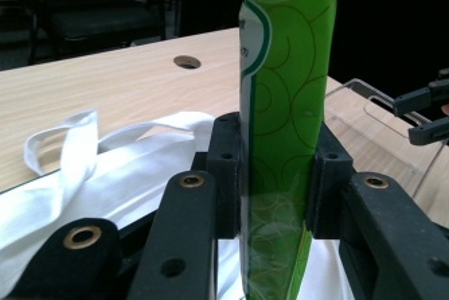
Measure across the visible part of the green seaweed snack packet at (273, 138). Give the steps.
True size ≈ 2.1 cm
Edge pixels: (242, 138), (317, 138)
Apparent size = 317 − 242 = 75 px
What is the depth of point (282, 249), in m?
0.096
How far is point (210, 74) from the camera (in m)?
0.514
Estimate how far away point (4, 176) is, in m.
0.277
